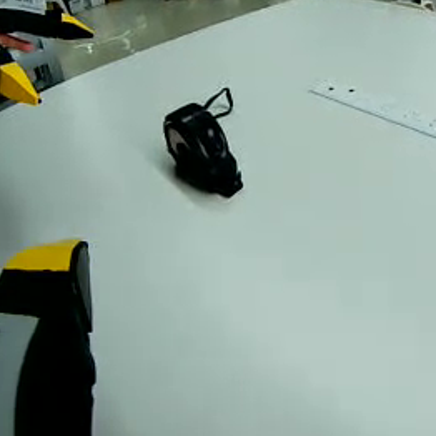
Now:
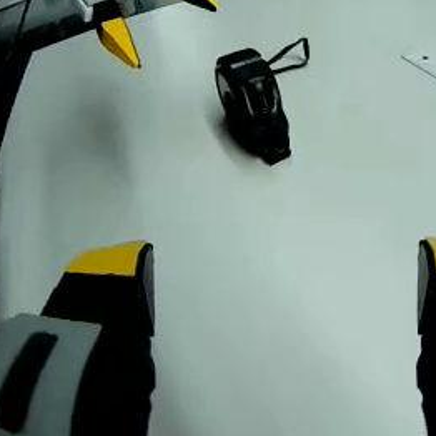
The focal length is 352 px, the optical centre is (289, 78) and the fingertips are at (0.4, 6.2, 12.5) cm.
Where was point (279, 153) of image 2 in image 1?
[234, 186]
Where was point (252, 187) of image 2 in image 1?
[212, 221]
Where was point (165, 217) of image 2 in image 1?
[136, 261]
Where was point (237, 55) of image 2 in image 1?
[183, 111]
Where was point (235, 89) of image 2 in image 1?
[189, 139]
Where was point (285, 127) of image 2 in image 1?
[234, 164]
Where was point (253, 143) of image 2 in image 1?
[209, 183]
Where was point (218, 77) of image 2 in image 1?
[169, 132]
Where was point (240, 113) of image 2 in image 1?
[195, 159]
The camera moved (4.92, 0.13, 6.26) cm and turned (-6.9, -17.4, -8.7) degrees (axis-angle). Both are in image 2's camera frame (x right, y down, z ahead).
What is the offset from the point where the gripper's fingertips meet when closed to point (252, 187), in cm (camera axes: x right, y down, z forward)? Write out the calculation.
Match in image 1: (212, 221)
Lens distortion: too large to triangulate
Depth by eye ≈ 30.3 cm
Right of the camera ≈ -3.3 cm
Down from the camera ≈ 9.7 cm
From the fingertips = (right, down, depth) - fingertips = (-3.3, 9.7, 30.3) - (0.4, 6.2, 12.5) = (-3.7, 3.5, 17.8) cm
Would the fingertips close on that exact spot? no
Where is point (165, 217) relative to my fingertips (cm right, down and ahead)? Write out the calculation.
Match in image 1: (136, 261)
Lens distortion: too large to triangulate
Depth by eye ≈ 27.5 cm
Right of the camera ≈ -10.7 cm
Down from the camera ≈ 12.0 cm
From the fingertips = (right, down, depth) - fingertips = (-10.7, 12.0, 27.5) - (0.4, 6.2, 12.5) = (-11.1, 5.8, 15.0) cm
Would the fingertips close on that exact spot? no
